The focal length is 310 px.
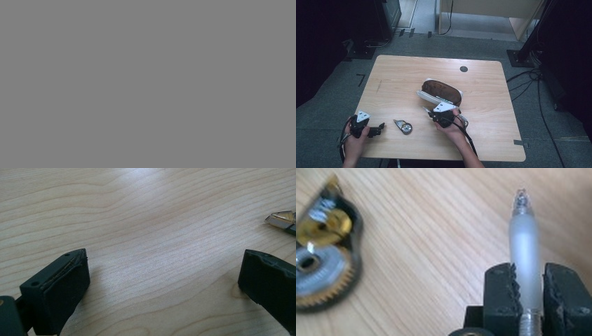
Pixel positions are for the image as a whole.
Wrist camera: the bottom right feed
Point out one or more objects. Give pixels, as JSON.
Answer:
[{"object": "clear pen", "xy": [525, 253]}]

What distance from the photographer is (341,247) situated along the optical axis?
19.1 cm

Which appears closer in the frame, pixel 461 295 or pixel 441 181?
pixel 461 295

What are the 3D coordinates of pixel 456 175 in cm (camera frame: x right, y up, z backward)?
(1.0, 5.5, -23.1)

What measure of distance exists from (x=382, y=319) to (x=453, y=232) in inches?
2.66

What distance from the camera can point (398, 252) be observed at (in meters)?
0.195

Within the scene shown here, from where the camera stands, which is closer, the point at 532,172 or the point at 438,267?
the point at 438,267

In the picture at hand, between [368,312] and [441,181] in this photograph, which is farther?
[441,181]

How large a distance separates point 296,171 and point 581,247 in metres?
0.219

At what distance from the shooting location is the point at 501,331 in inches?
2.93

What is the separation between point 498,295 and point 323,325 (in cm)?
12.0

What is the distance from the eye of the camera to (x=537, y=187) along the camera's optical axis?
8.28 inches

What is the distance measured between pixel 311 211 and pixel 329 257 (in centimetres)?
4.1

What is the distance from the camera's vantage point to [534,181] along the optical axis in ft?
0.703

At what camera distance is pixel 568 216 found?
0.622 feet

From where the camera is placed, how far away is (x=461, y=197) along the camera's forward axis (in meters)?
0.216

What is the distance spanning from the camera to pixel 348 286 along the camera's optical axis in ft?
0.605

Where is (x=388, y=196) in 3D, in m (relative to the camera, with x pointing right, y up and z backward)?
(-0.037, 0.038, -0.229)
